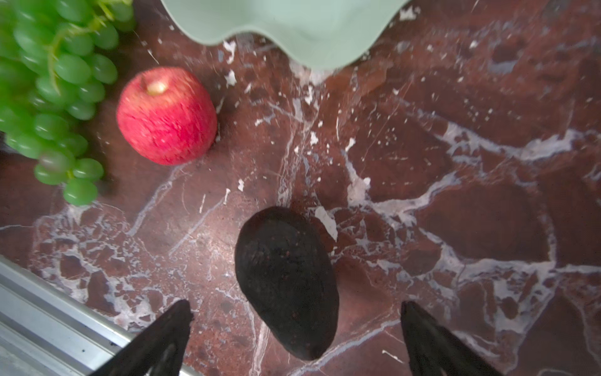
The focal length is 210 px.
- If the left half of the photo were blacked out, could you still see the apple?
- No
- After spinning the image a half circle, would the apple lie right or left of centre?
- Right
